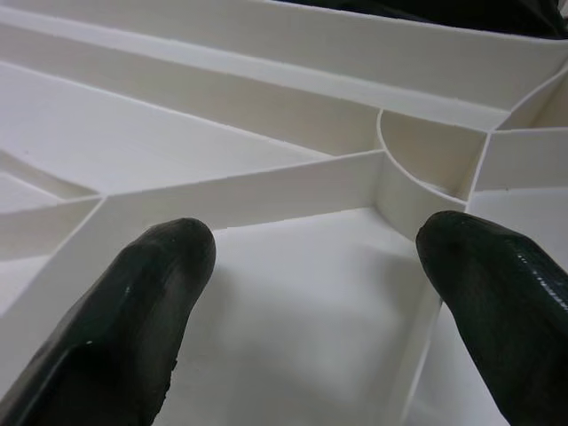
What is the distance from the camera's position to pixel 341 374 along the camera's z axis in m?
0.105

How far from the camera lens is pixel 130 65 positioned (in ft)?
0.626

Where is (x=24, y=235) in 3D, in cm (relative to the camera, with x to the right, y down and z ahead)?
(-9.4, 0.9, 12.6)

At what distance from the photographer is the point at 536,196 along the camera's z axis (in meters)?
0.132

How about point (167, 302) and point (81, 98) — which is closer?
point (167, 302)

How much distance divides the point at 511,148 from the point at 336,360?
93 mm

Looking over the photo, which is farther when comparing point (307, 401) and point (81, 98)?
point (81, 98)

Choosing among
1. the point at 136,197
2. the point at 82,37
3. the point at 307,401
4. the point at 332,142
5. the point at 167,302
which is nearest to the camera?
the point at 167,302

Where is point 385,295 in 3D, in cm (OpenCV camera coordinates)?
(3.2, 2.8, 11.9)

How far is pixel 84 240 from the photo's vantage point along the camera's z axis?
120mm

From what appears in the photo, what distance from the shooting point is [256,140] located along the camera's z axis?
0.553ft

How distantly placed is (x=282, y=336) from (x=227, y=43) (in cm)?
14.1

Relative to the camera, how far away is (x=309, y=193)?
13.1 cm

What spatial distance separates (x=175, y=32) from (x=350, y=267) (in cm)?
15.3

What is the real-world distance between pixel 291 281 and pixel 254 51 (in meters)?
0.114

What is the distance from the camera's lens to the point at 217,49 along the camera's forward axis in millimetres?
181

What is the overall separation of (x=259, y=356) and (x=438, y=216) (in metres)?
0.066

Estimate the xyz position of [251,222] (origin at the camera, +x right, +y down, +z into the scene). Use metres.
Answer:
(-0.014, 0.004, 0.136)

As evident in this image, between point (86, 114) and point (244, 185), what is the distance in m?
0.118

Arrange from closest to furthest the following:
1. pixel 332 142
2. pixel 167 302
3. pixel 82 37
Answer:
pixel 167 302
pixel 332 142
pixel 82 37

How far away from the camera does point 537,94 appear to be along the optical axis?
0.130 m

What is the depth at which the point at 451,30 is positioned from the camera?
5.51 inches

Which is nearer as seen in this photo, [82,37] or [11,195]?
[11,195]
